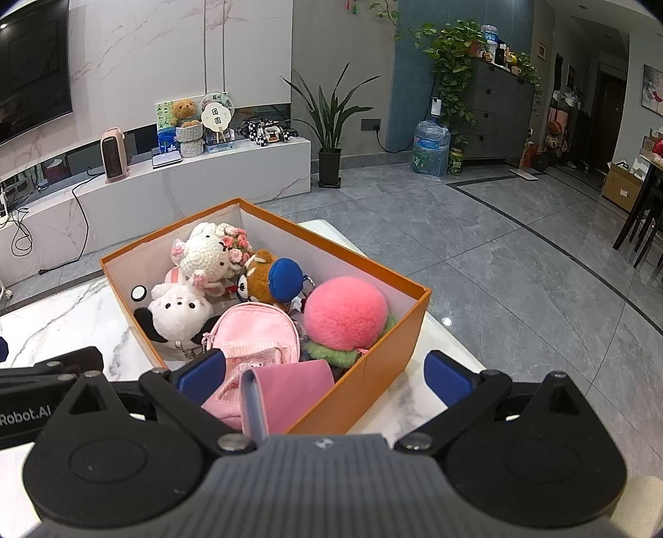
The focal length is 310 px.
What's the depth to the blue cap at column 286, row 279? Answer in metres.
0.329 m
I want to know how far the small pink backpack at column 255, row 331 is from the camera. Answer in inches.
11.3 in
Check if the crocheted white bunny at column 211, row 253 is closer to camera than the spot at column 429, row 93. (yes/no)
Yes
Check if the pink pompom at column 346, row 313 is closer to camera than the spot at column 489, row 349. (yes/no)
Yes
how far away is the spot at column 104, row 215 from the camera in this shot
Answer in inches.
45.7 in
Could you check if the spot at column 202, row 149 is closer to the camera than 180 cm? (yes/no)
Yes
